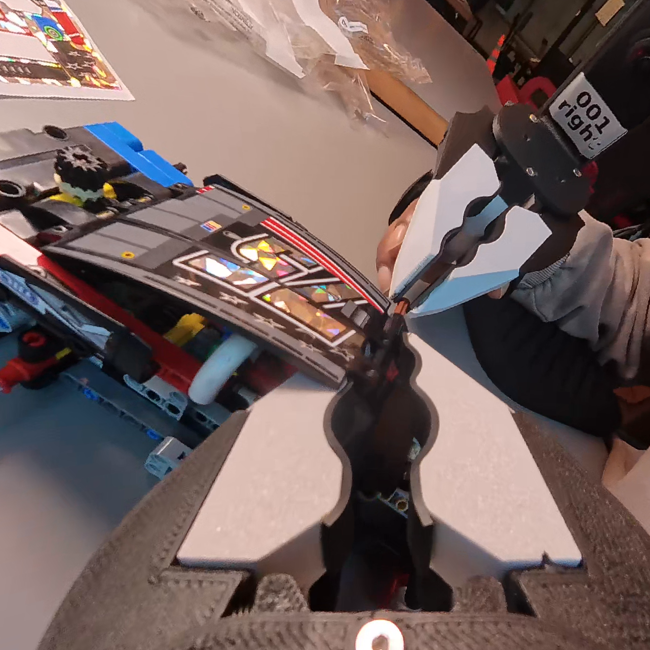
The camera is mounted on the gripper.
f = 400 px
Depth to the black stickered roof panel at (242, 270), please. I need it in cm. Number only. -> 11.7
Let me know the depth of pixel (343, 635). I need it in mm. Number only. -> 46
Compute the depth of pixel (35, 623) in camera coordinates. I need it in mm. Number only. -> 111
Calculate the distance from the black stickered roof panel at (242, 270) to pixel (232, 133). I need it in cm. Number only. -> 24.4
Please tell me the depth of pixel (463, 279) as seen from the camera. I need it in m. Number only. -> 0.176
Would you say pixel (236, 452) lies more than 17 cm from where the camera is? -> Nope
